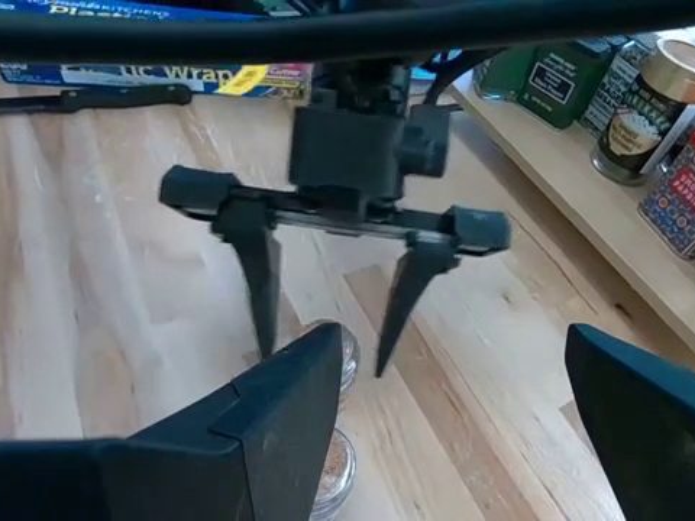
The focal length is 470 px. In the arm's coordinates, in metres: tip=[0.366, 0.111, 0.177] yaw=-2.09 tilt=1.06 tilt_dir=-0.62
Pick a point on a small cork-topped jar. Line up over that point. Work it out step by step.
Small cork-topped jar: at (338, 475)
Where the gripper would land: (366, 518)
Offset right in the image: about -0.018 m
Offset up in the image: about 0.017 m
Image right, in the arm's axes = (cos(yaw), sin(yaw)) = (cos(-2.09), sin(-2.09)) = (-0.496, -0.868)
Image up, in the arm's axes = (-sin(yaw), cos(yaw)) = (0.868, -0.496)
Move = offset right * image right + offset up * image up = -0.018 * (-0.496, -0.868) + 0.017 * (0.868, -0.496) = (0.024, 0.007) m
Target = tip + move = (0.366, 0.111) + (0.024, 0.007) = (0.390, 0.118) m
Length of the move = sqrt(0.024^2 + 0.007^2) = 0.025 m
Lined up to begin with (within 0.02 m)? 0.025 >= 0.02, so no
